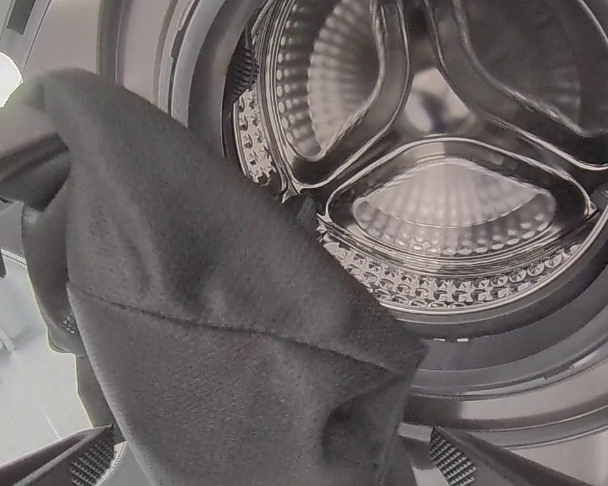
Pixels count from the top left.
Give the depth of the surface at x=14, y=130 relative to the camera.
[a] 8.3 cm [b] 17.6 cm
[a]
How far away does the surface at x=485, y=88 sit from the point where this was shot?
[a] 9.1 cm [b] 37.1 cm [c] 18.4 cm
[b]
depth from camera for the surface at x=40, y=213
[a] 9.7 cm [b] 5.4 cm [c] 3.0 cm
[a]
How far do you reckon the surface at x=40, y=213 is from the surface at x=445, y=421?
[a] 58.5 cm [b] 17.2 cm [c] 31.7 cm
[c]
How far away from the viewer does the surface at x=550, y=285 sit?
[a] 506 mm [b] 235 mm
[b]
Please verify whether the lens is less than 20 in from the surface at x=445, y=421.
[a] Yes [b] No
[a]
